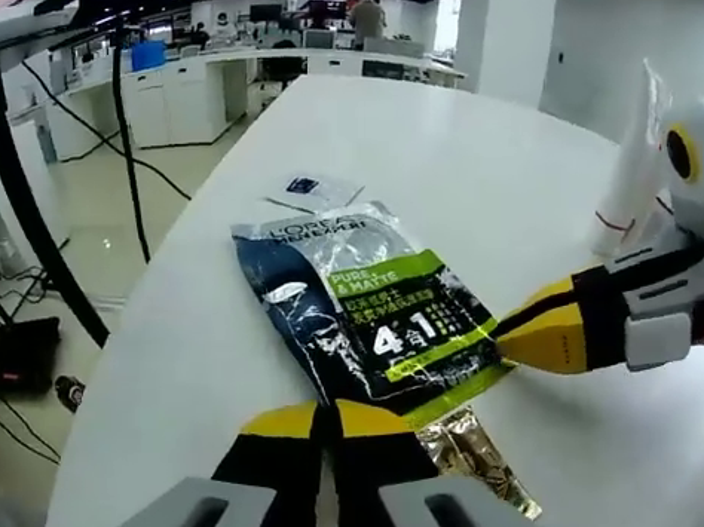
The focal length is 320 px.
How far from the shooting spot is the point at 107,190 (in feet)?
5.286

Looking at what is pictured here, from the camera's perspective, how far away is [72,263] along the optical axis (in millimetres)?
1093

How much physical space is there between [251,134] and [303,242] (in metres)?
0.251

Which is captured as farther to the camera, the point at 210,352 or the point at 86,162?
the point at 86,162

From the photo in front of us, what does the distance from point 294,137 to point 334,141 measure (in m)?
0.052

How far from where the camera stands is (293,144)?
34.3cm

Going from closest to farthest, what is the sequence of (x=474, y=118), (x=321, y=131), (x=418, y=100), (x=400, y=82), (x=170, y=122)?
(x=321, y=131) → (x=474, y=118) → (x=418, y=100) → (x=400, y=82) → (x=170, y=122)

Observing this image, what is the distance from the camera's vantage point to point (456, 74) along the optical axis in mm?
1990

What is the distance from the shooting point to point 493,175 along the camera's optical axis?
0.328 meters

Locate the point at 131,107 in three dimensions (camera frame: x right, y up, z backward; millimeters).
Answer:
(-1743, 1266, -1829)

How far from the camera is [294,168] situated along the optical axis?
29.1 cm

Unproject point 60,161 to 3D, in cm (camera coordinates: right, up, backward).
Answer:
(-285.5, 102.1, -196.0)

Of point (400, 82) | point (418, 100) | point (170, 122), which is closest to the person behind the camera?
point (418, 100)

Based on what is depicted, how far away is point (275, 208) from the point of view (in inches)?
9.17

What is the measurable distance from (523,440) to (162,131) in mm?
2727

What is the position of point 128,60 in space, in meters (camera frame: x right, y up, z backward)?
(-1.810, 1.710, -1.693)

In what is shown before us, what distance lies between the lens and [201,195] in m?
0.244

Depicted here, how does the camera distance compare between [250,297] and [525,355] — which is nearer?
[525,355]

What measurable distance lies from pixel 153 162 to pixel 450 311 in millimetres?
2428

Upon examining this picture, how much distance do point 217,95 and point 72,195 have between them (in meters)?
1.382

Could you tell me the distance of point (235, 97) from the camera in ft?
7.880

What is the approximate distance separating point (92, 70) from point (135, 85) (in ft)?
1.993

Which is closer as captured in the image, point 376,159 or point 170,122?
point 376,159
